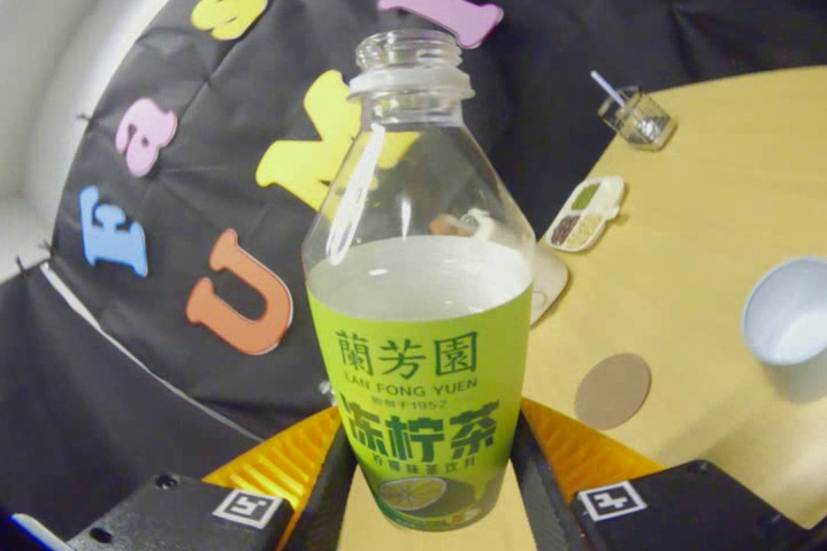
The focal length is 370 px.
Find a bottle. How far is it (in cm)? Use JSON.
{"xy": [419, 240], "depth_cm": 8.2}
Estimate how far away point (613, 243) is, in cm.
53.0
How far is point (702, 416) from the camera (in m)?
0.208
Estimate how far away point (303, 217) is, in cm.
81.7
